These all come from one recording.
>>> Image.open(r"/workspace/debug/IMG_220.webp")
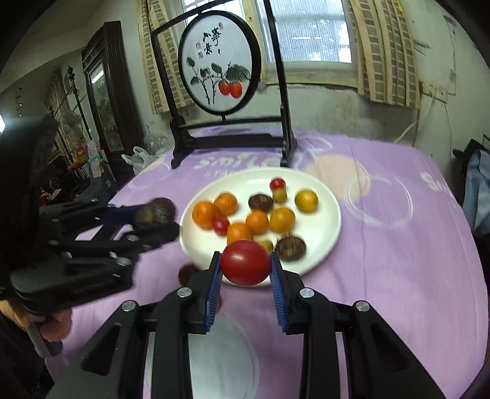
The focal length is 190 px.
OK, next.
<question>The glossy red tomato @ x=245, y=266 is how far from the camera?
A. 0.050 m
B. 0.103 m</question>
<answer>B. 0.103 m</answer>
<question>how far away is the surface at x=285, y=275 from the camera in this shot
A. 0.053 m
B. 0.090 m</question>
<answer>B. 0.090 m</answer>
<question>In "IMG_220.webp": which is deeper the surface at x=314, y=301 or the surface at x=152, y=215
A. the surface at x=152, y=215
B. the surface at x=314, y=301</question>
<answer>A. the surface at x=152, y=215</answer>
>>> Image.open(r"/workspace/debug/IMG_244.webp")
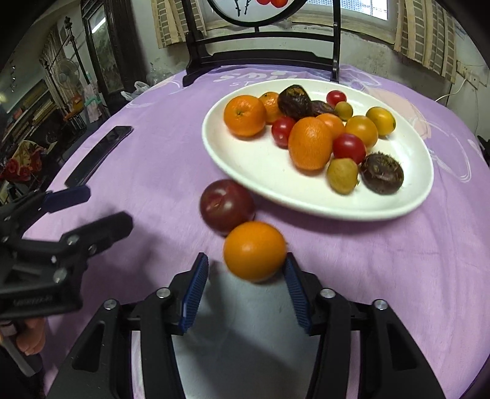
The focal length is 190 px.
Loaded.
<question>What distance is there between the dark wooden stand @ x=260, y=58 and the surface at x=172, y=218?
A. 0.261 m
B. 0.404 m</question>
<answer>B. 0.404 m</answer>
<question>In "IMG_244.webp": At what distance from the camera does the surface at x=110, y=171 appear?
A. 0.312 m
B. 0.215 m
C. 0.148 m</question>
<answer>B. 0.215 m</answer>
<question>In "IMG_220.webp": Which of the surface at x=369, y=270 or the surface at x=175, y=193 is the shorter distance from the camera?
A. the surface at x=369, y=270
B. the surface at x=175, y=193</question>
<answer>A. the surface at x=369, y=270</answer>
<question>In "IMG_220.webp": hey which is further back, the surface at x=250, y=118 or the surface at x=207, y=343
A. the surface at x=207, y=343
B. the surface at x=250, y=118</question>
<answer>B. the surface at x=250, y=118</answer>
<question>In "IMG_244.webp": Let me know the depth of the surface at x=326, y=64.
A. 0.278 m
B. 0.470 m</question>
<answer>A. 0.278 m</answer>
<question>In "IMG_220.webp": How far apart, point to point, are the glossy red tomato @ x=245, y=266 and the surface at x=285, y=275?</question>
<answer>0.024 m</answer>
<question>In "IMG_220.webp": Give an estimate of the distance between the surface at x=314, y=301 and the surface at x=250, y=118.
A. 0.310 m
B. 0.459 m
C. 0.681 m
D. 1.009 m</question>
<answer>B. 0.459 m</answer>
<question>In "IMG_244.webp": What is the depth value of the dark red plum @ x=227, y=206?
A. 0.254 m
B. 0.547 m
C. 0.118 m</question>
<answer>C. 0.118 m</answer>
